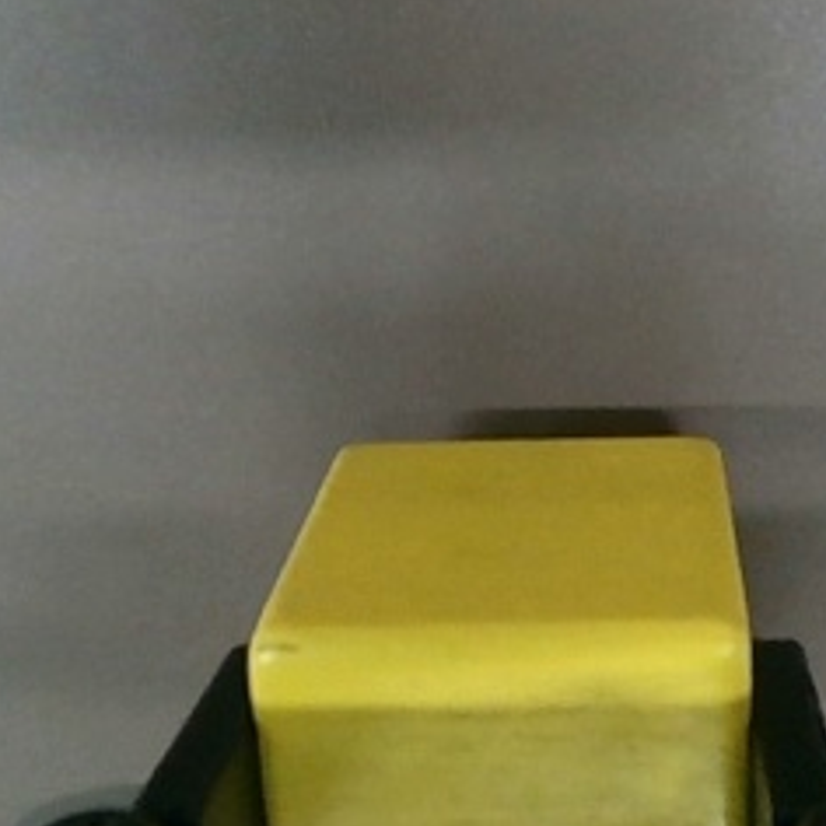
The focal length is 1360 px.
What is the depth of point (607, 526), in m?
0.152
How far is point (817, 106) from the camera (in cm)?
17.1
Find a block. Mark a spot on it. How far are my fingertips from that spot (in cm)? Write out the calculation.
Where the fingertips would meet: pixel (514, 708), depth ≈ 16.4 cm
Block: pixel (502, 775), depth ≈ 13.2 cm
Forward = object depth - fingertip depth = 13.2 - 16.4 = -3.2 cm
Right of the fingertips ≈ 0.1 cm
Down from the fingertips ≈ -0.5 cm
Straight-line distance = √(forward² + right² + down²) = √((-3.2)² + 0.1² + (-0.5)²) = 3.2 cm
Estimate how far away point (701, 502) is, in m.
0.157
